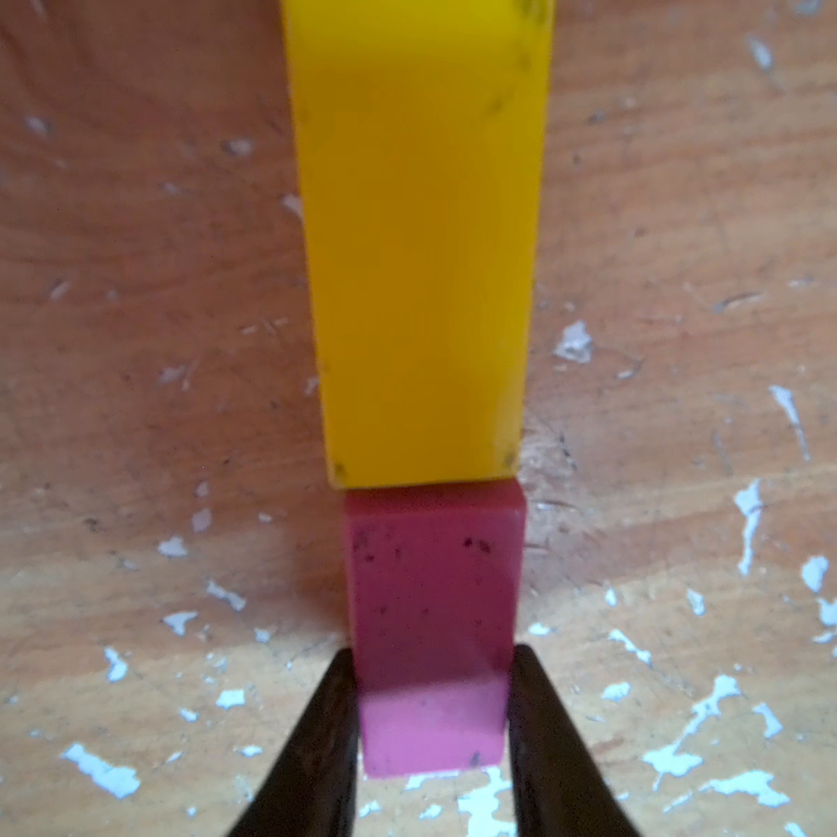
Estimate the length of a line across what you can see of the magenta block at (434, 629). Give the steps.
True size ≈ 2.8 cm
Edges: (351, 634), (515, 625)
Size in pixels = √((515 − 351)² + (634 − 625)²) = 164 px
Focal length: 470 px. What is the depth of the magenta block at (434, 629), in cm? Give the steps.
Depth = focal length × true size / size in pixels = 470 × 2.8 / 164 = 8.0 cm
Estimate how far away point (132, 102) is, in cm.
5.9
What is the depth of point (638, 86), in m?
0.064
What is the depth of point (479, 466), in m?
0.069
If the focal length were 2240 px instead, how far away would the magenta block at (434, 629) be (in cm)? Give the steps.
Depth = focal length × true size / size in pixels = 2240 × 2.8 / 164 = 38.2 cm
